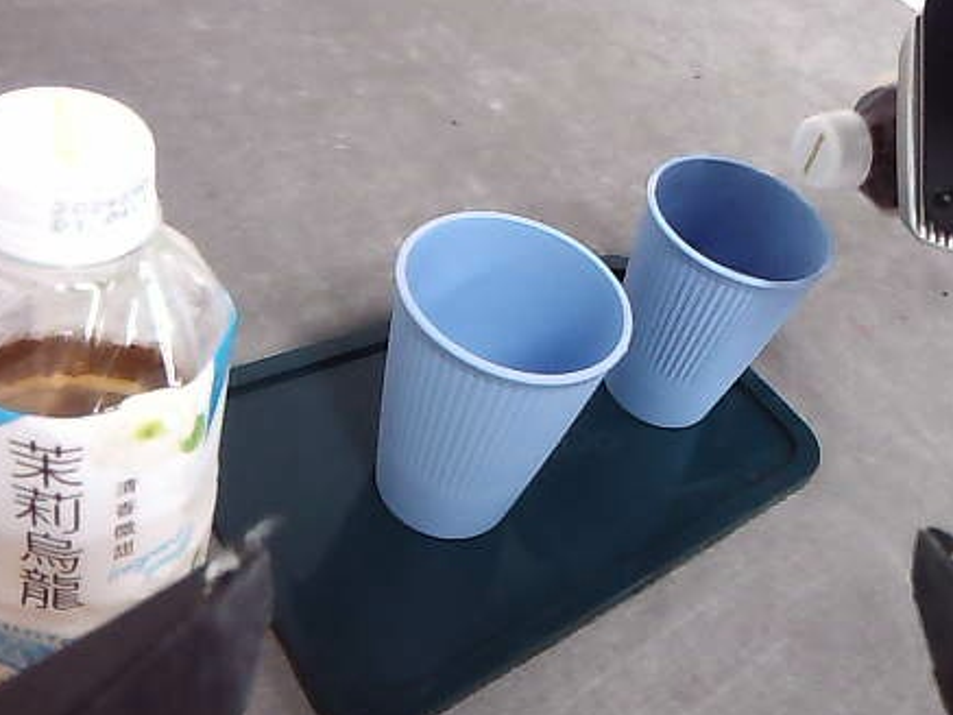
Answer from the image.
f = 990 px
the blue cup at pixel (736, 247) grasp width	0.070 meters.
farther target (the blue cup at pixel (736, 247), the cap at pixel (57, 160))	The blue cup.
the blue cup at pixel (736, 247) longest visible dimension	0.123 meters.
